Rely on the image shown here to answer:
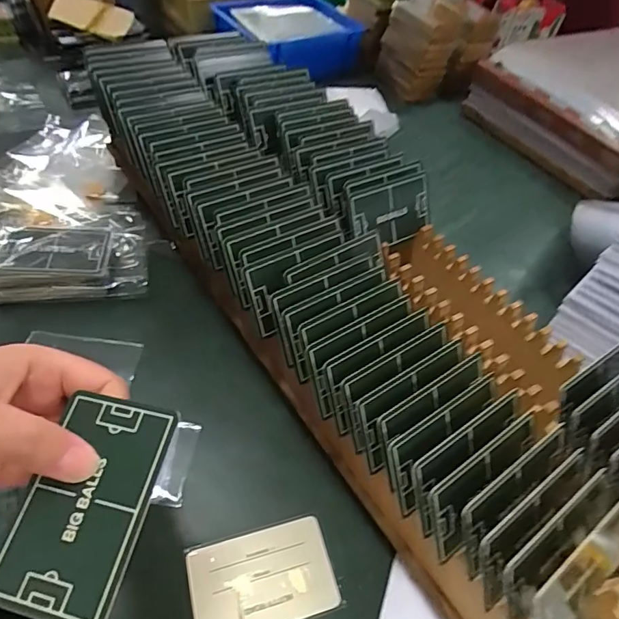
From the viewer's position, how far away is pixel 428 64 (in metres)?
0.665

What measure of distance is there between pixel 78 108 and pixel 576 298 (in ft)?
1.972

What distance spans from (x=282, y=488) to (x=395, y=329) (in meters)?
0.136

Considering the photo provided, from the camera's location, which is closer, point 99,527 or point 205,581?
point 99,527

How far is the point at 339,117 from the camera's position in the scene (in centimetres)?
42.5

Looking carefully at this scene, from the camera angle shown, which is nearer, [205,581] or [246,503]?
[205,581]

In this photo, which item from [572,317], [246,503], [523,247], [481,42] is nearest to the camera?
[246,503]

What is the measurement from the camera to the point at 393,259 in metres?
0.364

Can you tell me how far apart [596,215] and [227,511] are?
0.425 meters

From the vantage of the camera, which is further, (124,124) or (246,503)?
(124,124)

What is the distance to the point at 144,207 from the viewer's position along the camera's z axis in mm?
497

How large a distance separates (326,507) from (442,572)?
0.082 m

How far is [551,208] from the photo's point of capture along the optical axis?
56.9cm

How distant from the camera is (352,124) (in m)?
0.426

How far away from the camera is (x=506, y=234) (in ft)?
1.729

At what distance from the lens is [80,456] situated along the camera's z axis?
0.188 m

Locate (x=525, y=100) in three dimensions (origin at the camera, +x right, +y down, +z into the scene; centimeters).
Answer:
(29.1, -28.1, 63.0)

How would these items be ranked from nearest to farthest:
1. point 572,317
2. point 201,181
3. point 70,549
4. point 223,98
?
point 70,549 < point 201,181 < point 572,317 < point 223,98

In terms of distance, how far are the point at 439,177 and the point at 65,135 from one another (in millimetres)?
452

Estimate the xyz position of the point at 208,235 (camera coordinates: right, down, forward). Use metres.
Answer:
(-0.075, -0.055, 0.343)

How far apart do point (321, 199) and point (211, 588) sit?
290mm

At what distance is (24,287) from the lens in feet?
1.240

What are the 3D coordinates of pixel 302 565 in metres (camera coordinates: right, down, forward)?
(-0.005, 0.161, 0.287)
